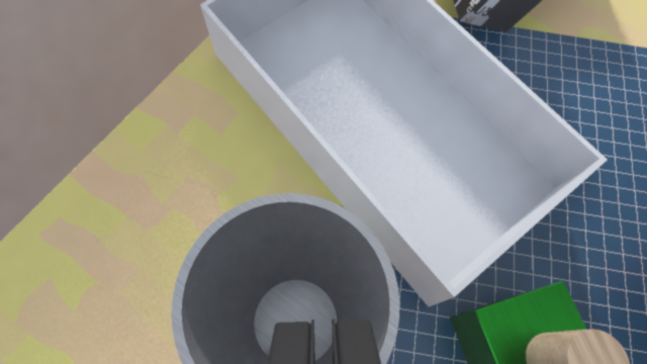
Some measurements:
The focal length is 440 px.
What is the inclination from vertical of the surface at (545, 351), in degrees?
0°
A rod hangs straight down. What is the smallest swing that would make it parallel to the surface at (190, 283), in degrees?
1°
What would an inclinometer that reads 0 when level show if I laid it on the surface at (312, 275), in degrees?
79°
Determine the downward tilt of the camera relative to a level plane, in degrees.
69°
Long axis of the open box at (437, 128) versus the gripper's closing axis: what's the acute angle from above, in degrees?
53°
